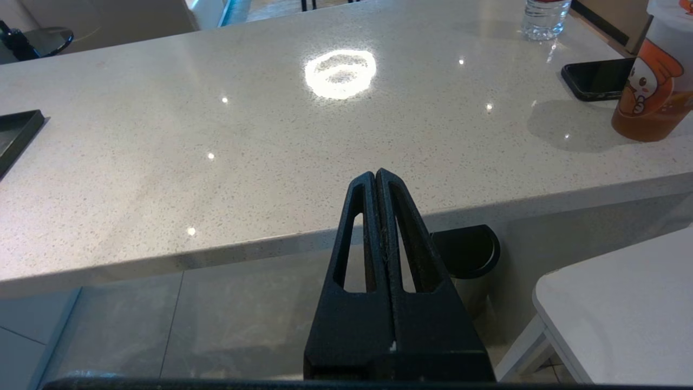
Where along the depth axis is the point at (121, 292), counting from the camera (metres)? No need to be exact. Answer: approx. 1.30 m
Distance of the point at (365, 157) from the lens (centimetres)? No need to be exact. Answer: approx. 44 cm
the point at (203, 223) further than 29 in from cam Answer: no
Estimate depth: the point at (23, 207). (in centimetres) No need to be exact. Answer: approx. 46 cm
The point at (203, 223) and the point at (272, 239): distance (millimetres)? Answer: approx. 89 mm
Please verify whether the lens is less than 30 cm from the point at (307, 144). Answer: no
